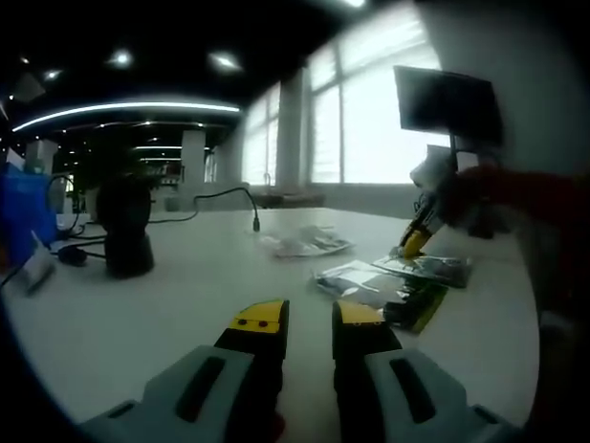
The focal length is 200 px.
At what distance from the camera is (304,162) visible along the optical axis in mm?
2405

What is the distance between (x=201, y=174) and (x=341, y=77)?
4.366 meters

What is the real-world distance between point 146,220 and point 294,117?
2.557m

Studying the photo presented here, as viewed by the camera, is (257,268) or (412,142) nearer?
(257,268)

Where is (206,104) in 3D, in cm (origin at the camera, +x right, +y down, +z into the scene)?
(-183.8, -234.0, 332.5)

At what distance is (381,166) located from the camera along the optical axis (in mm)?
1554

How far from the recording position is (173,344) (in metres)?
0.117

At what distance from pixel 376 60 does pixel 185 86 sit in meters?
3.234

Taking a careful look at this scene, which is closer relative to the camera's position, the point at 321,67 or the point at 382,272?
the point at 382,272

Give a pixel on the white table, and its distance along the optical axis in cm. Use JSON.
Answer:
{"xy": [183, 299], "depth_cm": 18.9}

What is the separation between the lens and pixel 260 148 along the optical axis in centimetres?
350.1

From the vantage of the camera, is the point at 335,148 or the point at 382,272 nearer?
the point at 382,272

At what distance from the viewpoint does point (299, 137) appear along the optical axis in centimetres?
234.2

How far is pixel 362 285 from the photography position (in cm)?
22.8

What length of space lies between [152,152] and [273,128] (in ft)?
12.088

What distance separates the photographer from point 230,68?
2.502 metres

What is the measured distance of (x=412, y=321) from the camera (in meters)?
0.146

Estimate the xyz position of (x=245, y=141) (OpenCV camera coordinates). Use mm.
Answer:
(-1112, -1762, 4130)
